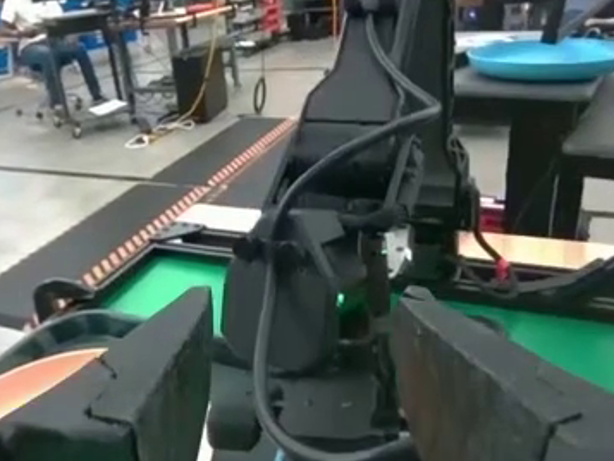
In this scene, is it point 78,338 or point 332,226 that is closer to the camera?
point 332,226

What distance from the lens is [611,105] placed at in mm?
1014

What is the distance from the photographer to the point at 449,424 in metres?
0.082

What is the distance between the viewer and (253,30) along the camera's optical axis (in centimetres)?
529.9

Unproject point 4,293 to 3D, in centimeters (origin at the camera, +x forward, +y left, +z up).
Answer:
(221.4, 126.7, -26.4)

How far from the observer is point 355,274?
28.3cm

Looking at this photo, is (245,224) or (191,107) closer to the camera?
(245,224)

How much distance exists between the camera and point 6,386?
472 mm

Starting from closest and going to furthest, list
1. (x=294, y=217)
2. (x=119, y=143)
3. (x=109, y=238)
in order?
(x=294, y=217) → (x=109, y=238) → (x=119, y=143)

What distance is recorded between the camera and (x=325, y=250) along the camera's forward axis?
0.270 meters

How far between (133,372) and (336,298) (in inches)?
7.77

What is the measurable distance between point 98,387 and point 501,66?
0.910 meters

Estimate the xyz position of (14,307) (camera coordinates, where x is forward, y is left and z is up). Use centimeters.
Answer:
(211.8, 116.7, -30.7)

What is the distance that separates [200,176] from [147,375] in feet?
10.596

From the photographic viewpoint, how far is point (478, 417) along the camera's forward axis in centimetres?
7.4

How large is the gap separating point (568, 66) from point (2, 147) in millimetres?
4302

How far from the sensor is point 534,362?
76 millimetres

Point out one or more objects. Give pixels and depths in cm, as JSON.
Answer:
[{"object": "seated person", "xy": [31, 23], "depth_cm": 399.6}]
